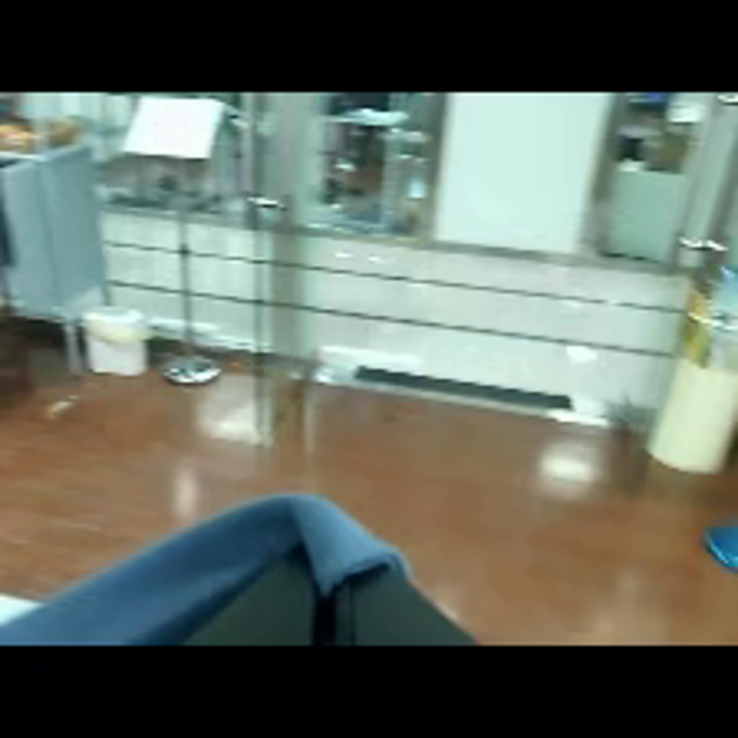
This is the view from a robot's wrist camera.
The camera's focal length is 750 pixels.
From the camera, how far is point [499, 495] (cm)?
about 121.9 cm
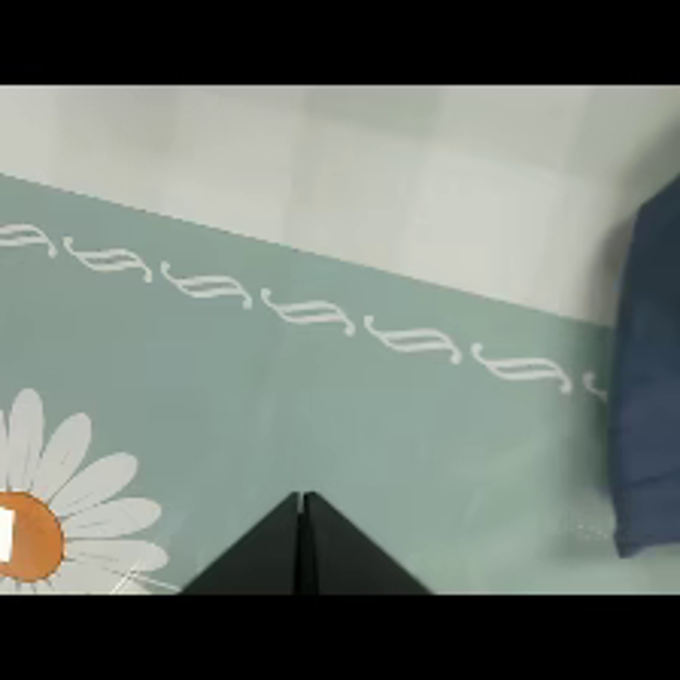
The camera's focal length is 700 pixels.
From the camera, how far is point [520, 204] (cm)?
about 21.8 cm
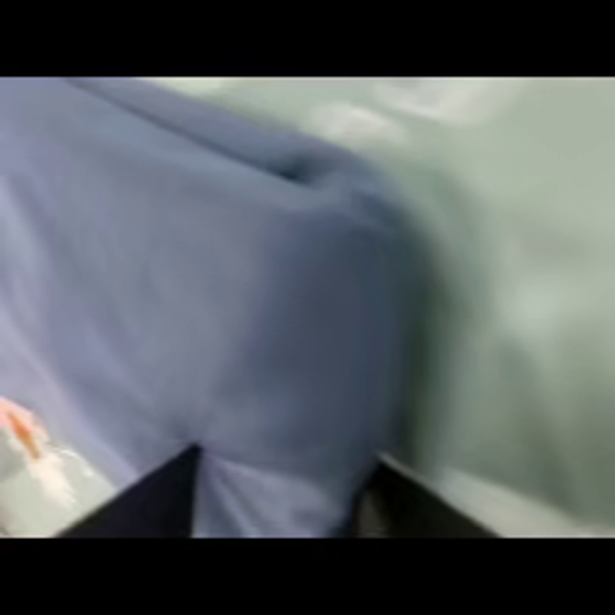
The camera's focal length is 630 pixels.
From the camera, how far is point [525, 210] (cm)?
about 10.9 cm
